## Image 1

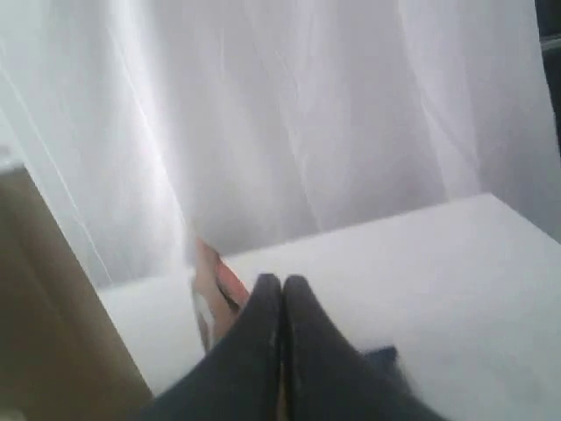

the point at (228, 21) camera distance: 0.714 m
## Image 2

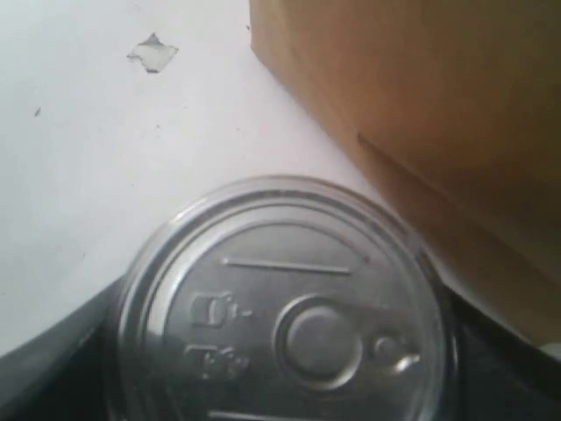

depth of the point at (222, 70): 0.241 m
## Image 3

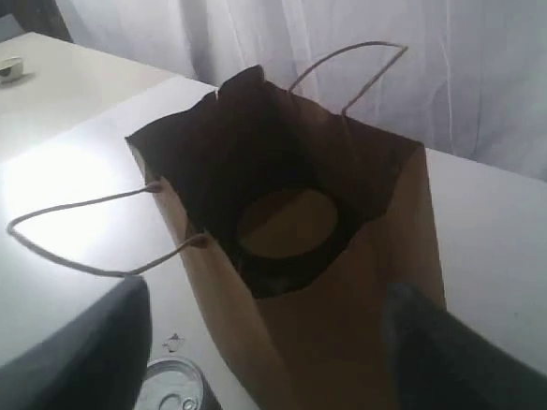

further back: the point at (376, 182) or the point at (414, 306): The point at (376, 182)
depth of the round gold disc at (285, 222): 0.414 m
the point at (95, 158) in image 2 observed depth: 0.228 m
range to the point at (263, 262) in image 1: 0.761 m
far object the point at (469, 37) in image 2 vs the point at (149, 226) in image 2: The point at (149, 226) in image 2
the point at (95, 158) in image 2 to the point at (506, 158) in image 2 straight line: 0.194 m
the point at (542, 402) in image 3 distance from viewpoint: 0.069 m
